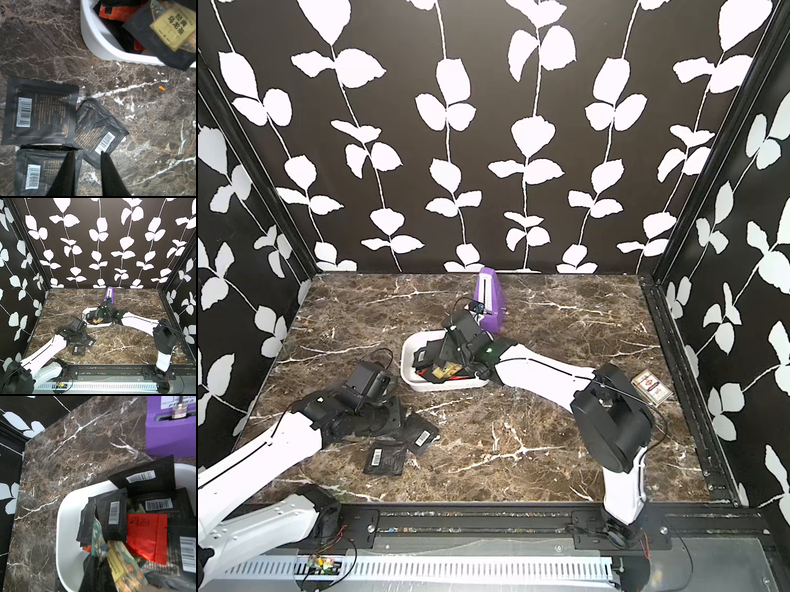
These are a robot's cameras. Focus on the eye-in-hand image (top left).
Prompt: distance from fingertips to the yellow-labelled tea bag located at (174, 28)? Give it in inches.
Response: Close to 5.9 in.

